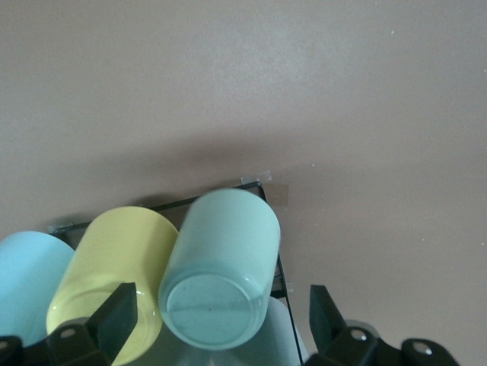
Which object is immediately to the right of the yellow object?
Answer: The mint-green cup is immediately to the right of the yellow object.
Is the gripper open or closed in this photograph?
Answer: The gripper is open.
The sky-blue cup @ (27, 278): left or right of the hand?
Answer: left
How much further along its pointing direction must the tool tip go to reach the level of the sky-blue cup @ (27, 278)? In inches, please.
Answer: 0.9in
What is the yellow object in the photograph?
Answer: A yellow cup
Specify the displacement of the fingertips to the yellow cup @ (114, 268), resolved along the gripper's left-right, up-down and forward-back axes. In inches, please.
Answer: left: 2.5in / up: 0.4in / forward: 0.2in
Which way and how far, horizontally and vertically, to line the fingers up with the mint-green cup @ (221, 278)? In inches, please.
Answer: left: 0.1in / up: 0.5in
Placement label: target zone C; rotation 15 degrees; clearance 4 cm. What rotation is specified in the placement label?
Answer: The specified rotation is 15 degrees.
